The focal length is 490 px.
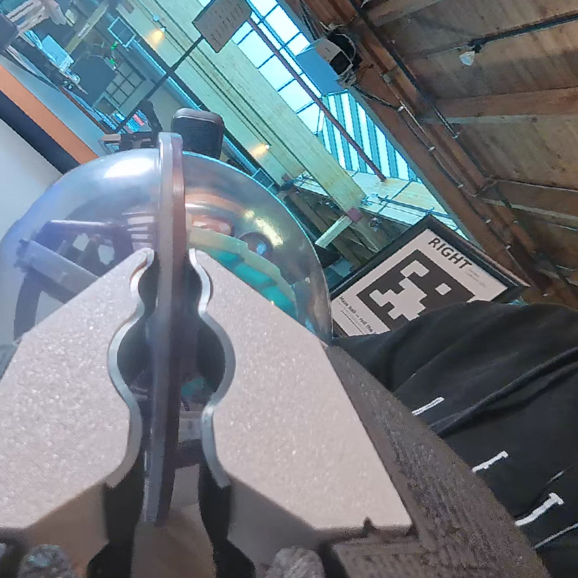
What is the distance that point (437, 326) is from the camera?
535 millimetres

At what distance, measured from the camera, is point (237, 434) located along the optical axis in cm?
7.7

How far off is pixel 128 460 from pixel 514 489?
1.187 ft

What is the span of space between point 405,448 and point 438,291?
3.186ft

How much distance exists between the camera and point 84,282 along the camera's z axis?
0.460 feet

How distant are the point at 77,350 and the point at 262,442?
0.129 ft

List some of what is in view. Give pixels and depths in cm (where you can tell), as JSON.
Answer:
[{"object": "maze ball", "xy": [96, 222], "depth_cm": 14.9}, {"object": "rim ring", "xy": [169, 197]}]

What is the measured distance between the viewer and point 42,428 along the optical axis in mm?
70

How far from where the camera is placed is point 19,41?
4389mm

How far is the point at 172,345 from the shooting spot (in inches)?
4.88

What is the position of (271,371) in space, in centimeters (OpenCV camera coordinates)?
(-0.5, 1.5, 9.1)

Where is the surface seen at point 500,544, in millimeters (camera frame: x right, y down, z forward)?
(26, 33, 70)

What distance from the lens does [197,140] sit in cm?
40.7

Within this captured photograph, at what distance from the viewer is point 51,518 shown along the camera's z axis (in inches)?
2.30
